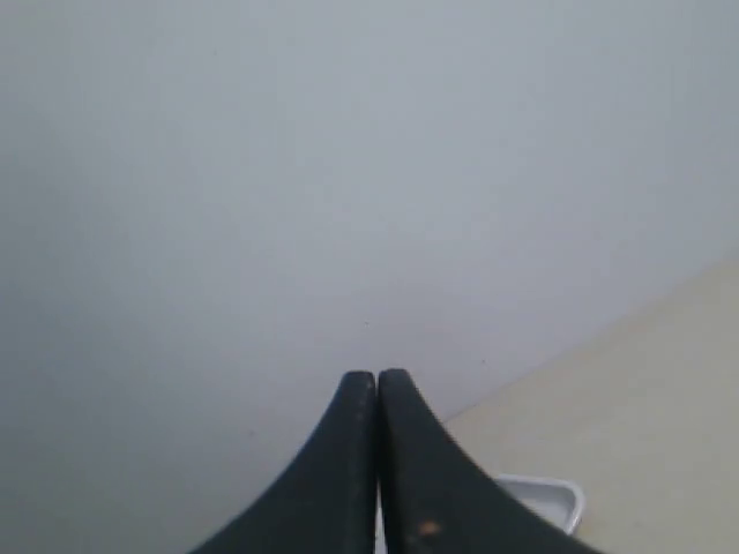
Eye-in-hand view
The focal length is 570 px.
- Depth reading at the spot at (715, 316), in cm?
- approx. 55.8 centimetres
- Depth reading at the spot at (215, 214), in cm?
- approx. 70.9 centimetres
- Depth reading at the spot at (448, 387), in cm?
- approx. 73.5 centimetres
- Depth reading at the spot at (77, 120), in cm?
- approx. 69.6 centimetres
- Depth reading at the spot at (714, 287), in cm?
- approx. 60.2 centimetres
- Depth reading at the spot at (183, 197), in cm?
- approx. 70.8 centimetres
- the depth at the spot at (640, 423), in cm?
- approx. 50.0 centimetres
